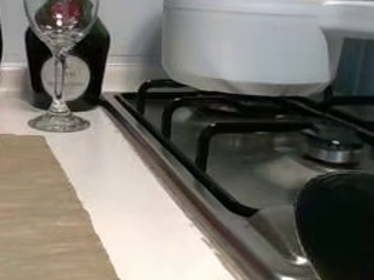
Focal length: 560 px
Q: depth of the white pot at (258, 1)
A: 20.4 in.
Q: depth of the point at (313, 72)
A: 21.7 in.
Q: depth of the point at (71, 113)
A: 22.7 in.
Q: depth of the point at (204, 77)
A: 21.5 in.
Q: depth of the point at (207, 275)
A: 11.6 in.
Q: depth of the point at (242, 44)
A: 20.7 in.
